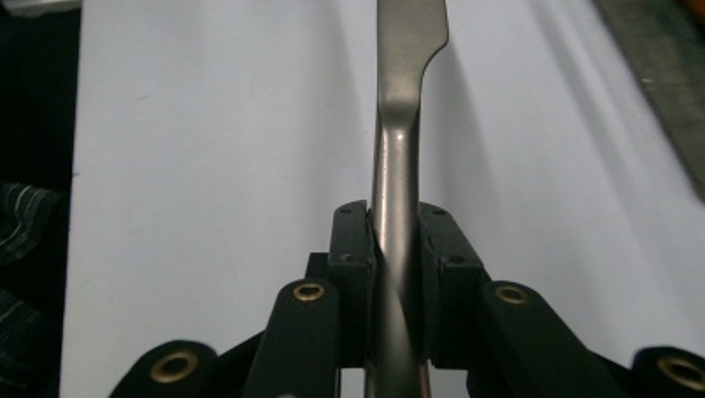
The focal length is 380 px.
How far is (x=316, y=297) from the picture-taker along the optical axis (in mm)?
69

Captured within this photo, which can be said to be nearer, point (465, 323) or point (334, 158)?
point (465, 323)

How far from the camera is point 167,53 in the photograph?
18.6 cm

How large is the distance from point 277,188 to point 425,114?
74mm

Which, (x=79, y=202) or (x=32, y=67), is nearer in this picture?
(x=79, y=202)

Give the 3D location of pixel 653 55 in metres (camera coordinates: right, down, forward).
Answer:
(0.138, -0.066, 0.175)

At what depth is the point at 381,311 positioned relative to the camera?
0.272ft

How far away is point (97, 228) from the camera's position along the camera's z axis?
0.154 m

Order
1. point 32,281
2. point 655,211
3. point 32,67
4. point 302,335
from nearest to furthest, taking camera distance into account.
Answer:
point 302,335
point 655,211
point 32,281
point 32,67

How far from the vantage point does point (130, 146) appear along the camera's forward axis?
16.8cm

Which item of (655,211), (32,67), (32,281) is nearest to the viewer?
(655,211)

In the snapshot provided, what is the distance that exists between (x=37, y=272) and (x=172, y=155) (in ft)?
0.463

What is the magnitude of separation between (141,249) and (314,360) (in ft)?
0.411

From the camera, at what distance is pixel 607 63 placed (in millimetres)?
183

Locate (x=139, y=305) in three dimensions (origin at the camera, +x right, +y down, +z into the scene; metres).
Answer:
(-0.081, 0.041, 0.143)

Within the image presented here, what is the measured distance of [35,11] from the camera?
0.283 meters

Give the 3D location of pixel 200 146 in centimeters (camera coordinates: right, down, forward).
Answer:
(-6.7, -2.3, 16.8)

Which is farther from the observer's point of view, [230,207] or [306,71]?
[306,71]

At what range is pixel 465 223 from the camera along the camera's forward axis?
0.506ft

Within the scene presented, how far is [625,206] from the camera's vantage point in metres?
0.157

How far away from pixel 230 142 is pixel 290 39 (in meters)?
0.063

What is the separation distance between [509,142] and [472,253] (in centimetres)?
10.7

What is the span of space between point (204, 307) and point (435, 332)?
3.96 inches
